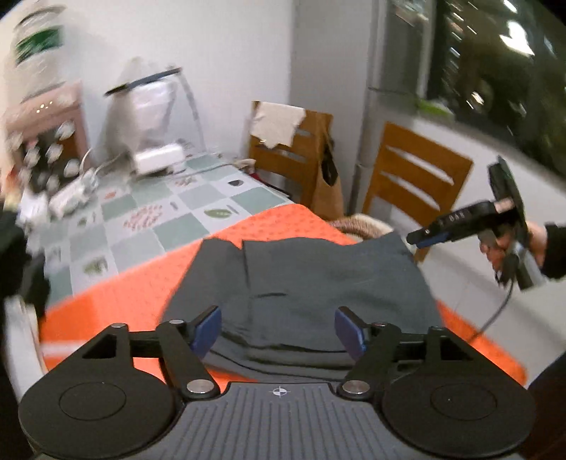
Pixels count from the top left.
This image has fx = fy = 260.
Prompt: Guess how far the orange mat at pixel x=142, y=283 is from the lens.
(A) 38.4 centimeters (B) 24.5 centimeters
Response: A

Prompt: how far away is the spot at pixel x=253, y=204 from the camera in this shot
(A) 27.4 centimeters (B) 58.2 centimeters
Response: B

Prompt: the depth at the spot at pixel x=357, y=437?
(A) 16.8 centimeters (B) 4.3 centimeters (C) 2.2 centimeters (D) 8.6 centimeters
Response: B

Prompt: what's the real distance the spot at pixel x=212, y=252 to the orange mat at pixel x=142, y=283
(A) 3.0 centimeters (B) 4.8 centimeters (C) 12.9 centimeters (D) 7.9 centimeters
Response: C

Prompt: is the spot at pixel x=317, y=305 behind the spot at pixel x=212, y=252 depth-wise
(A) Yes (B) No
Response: B

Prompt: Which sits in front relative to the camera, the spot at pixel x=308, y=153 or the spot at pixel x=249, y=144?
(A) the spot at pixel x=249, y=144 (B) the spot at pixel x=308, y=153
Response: B

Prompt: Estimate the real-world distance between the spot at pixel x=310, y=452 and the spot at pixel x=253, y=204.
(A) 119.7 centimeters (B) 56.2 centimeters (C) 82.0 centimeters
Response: B

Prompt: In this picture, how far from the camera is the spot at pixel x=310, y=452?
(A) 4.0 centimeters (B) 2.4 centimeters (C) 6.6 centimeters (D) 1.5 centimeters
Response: A

